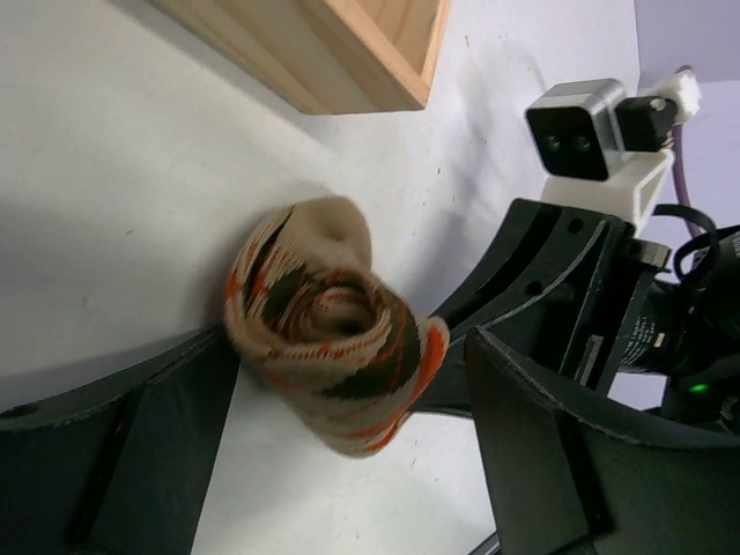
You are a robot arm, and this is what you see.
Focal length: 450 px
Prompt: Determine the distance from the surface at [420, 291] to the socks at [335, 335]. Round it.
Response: About 12 centimetres, straight-line.

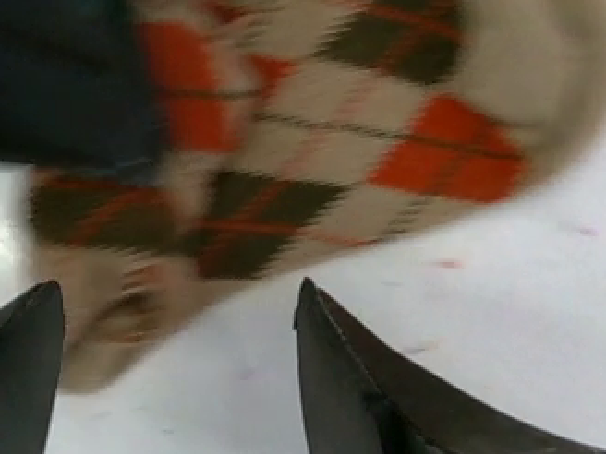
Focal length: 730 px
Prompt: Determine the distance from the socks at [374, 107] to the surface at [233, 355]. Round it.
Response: About 8 centimetres, straight-line.

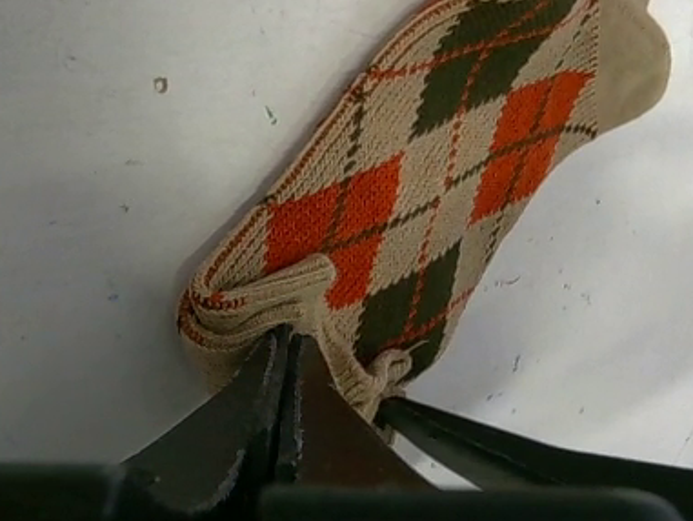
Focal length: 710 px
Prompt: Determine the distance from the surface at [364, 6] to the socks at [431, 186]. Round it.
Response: About 5 centimetres, straight-line.

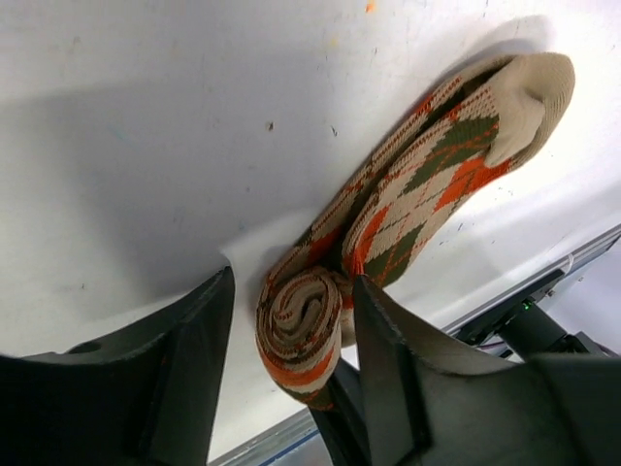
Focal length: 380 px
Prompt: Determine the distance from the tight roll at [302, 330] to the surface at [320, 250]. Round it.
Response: About 3 centimetres, straight-line.

